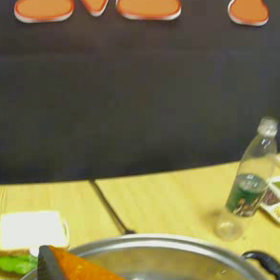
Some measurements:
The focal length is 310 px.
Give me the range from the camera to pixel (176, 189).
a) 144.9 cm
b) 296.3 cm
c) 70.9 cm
c) 70.9 cm
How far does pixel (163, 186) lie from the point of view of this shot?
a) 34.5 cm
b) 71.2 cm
b) 71.2 cm
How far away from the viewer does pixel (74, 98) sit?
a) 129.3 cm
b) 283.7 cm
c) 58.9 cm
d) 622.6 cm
c) 58.9 cm
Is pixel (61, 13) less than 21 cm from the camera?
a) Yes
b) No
b) No
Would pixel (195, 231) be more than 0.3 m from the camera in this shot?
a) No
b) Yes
b) Yes
